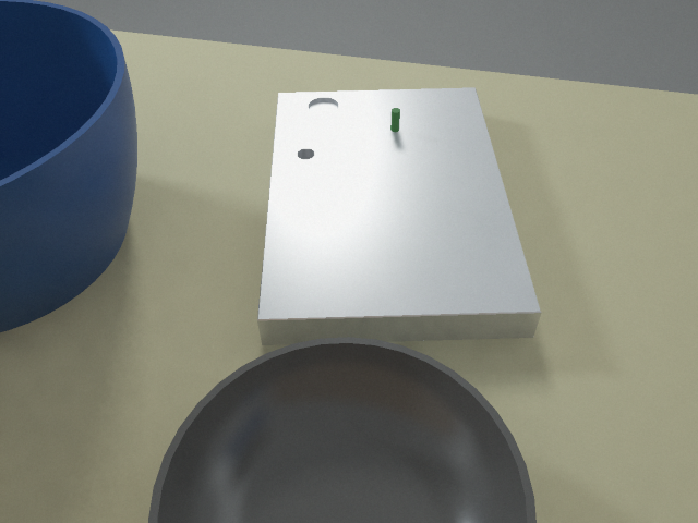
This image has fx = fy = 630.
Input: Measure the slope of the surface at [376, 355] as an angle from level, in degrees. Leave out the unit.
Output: 69
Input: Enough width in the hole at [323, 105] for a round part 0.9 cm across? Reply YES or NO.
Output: YES
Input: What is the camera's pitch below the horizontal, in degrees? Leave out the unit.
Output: 47
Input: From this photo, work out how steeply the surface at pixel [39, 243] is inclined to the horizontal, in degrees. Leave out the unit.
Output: 80
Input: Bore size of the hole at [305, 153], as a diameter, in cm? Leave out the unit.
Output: 1.0
